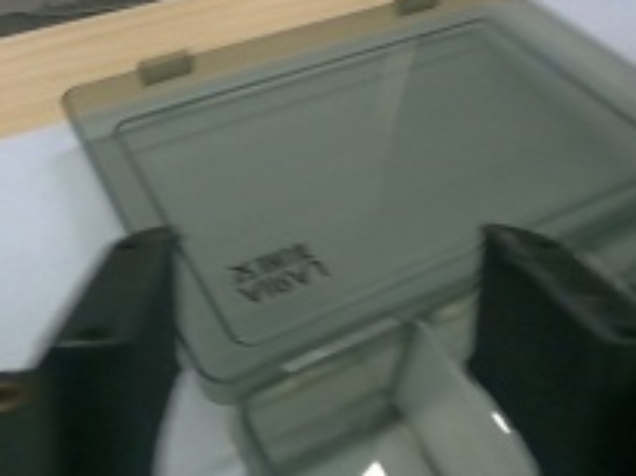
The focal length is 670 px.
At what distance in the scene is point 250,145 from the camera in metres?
0.249

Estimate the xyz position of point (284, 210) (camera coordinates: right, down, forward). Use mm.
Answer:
(-12, -10, 230)

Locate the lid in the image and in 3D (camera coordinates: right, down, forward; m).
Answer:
(394,170), at (0.028, -0.025, 0.249)

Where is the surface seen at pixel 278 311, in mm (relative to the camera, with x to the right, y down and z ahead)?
(-12, 21, 195)

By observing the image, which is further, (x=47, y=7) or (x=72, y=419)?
(x=47, y=7)

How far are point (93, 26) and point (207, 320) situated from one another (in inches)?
8.20

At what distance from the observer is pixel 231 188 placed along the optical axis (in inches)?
9.22

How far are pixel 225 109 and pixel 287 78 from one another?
0.032 meters

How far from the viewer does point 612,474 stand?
0.244 ft

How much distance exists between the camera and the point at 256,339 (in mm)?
187

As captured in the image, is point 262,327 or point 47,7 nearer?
point 262,327

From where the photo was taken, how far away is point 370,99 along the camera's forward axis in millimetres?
274

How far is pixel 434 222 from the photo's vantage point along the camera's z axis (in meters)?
0.235

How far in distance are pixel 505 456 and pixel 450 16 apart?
23.2 centimetres

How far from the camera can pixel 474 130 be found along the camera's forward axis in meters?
0.269

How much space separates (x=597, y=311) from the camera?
77mm

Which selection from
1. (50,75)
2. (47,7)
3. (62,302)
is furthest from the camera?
(47,7)

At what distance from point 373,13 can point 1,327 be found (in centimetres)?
21.7
